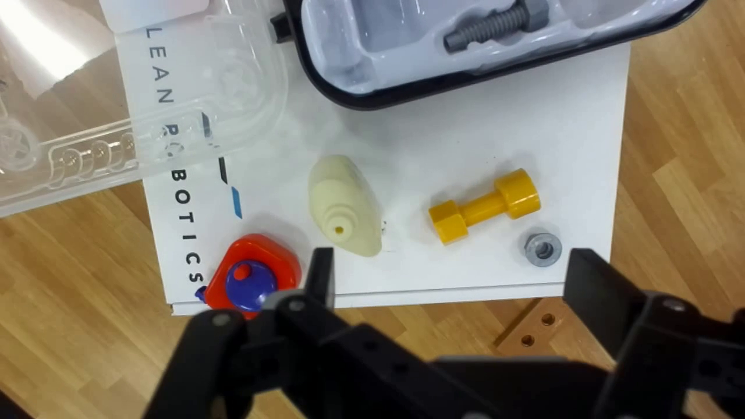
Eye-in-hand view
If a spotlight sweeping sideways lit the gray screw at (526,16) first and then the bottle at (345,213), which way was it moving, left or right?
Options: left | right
left
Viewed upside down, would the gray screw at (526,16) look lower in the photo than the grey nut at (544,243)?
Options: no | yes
yes
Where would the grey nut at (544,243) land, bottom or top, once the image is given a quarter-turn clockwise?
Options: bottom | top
bottom
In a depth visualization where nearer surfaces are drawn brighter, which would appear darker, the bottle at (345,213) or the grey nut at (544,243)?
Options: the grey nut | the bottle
the grey nut
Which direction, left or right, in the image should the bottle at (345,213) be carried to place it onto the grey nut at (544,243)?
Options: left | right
right
